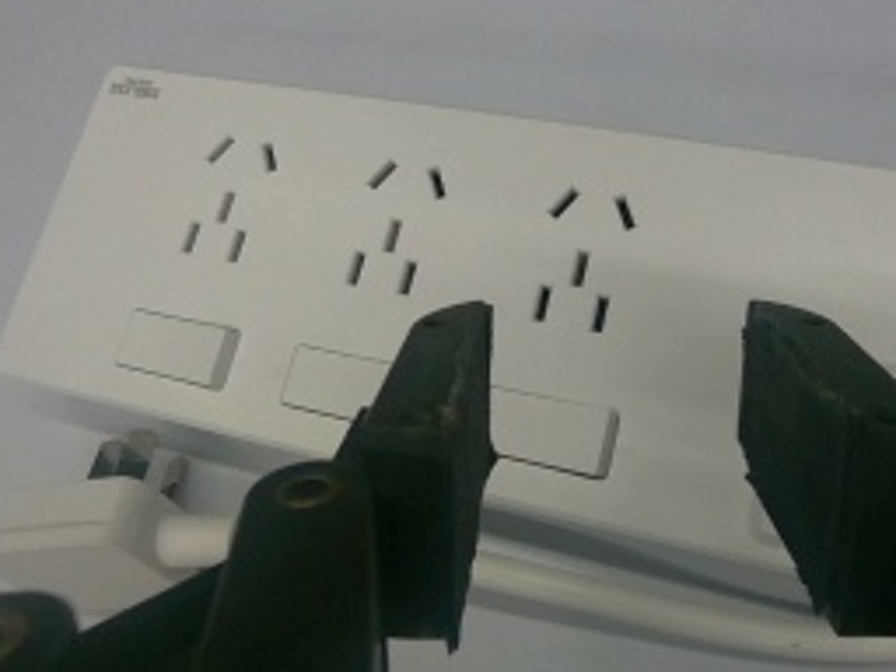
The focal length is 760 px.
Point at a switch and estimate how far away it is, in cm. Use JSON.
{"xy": [180, 348], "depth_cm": 17.3}
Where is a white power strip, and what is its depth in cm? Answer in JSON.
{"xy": [278, 218], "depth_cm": 17.8}
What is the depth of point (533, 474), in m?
0.153
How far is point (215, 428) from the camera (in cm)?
16.8
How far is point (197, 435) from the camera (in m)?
0.185
